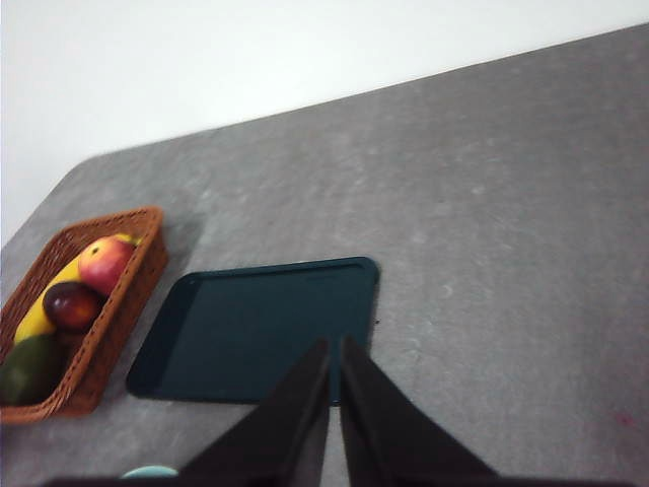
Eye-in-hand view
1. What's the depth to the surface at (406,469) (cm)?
6.7
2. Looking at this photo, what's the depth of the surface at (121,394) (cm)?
49.3
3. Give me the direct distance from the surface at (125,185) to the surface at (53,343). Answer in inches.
15.1
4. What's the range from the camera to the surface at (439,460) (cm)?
6.9
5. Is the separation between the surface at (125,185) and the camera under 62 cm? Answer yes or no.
no
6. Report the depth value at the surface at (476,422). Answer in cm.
34.6
